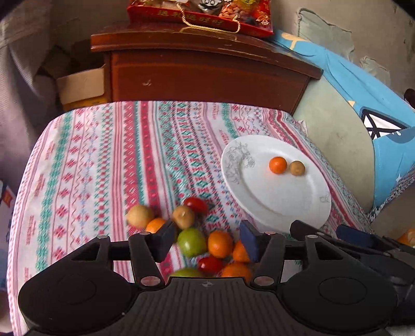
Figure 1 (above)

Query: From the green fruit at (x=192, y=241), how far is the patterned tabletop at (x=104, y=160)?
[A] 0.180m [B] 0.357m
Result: A
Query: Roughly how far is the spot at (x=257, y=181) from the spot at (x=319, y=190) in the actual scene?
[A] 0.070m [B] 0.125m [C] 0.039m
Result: B
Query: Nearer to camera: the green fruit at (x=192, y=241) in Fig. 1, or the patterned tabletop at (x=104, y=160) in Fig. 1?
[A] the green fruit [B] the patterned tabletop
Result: A
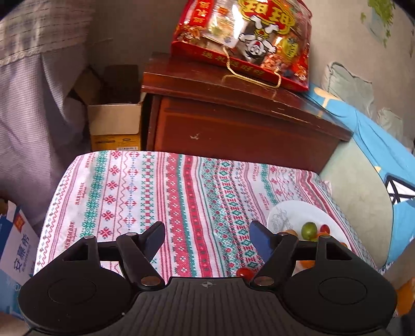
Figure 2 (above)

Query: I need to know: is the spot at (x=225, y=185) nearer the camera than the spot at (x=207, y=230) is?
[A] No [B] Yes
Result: A
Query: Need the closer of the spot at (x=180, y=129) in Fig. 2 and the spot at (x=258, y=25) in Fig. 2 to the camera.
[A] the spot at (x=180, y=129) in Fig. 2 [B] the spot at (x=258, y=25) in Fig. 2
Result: A
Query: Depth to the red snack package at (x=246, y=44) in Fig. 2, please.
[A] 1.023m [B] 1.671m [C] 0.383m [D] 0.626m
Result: C
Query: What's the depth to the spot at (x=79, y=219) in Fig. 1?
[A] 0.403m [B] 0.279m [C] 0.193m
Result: C
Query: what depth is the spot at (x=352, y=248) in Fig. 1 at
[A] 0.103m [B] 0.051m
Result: A
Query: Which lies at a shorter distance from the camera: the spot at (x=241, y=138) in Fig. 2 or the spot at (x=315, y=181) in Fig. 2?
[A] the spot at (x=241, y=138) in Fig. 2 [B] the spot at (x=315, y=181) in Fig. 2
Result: A
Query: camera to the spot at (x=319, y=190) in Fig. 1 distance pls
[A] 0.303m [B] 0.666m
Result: A
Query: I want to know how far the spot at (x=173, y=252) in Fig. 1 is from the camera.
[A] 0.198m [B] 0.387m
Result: A
